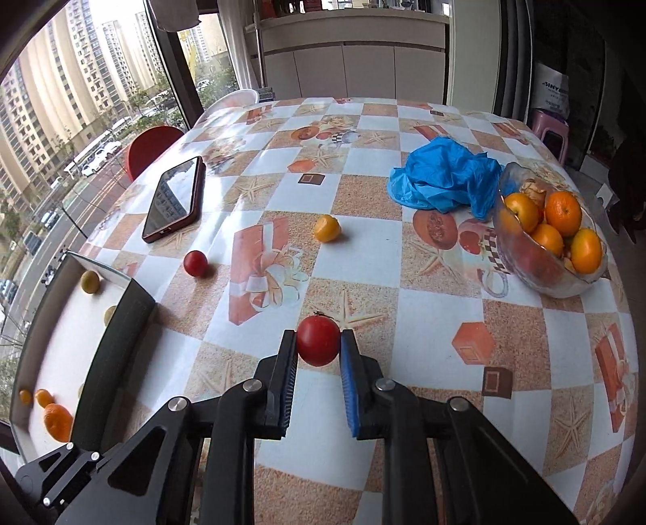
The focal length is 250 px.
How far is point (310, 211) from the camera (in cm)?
22.3
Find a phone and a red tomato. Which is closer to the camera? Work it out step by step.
Phone: pixel (176, 204), depth ≈ 25.6 cm
Red tomato: pixel (317, 334), depth ≈ 11.4 cm
Compare the depths: 11.4 < 25.6
Answer: red tomato
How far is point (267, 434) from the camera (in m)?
0.06
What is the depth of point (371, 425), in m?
0.06
